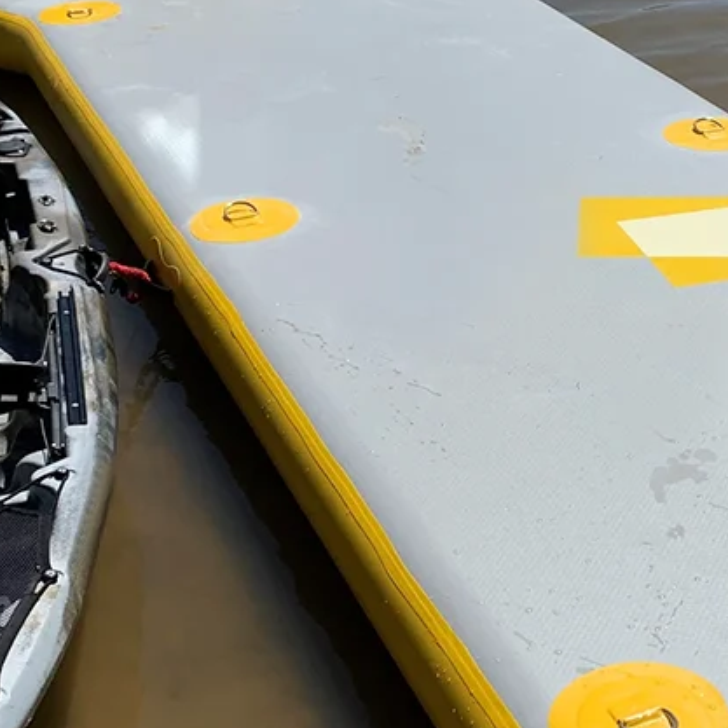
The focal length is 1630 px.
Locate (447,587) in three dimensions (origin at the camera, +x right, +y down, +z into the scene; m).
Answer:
(0.15, 0.40, 3.02)

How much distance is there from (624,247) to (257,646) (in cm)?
141

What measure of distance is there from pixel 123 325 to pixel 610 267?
1.37m

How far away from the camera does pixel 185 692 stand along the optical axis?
329cm

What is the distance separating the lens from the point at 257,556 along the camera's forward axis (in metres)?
3.63

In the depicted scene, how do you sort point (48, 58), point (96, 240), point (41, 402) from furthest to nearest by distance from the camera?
point (48, 58)
point (96, 240)
point (41, 402)

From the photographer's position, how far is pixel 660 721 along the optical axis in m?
2.70

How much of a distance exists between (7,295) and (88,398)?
70cm

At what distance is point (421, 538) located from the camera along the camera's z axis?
314 cm

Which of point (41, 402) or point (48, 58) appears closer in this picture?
point (41, 402)

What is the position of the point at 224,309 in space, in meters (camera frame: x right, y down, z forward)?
(-0.34, -0.13, 3.96)

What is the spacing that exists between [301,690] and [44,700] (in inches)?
19.9

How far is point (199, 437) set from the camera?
4035mm

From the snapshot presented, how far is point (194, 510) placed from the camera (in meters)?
3.79

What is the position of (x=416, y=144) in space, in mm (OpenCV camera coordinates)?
(154, -646, 4745)

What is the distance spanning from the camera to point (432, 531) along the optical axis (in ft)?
10.3

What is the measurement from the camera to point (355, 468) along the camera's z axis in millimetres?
3357

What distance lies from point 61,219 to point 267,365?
795 mm

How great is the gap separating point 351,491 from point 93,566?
532 millimetres

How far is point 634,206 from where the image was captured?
14.0ft

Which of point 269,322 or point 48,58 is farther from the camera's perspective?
point 48,58

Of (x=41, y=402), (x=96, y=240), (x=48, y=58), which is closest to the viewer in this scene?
(x=41, y=402)
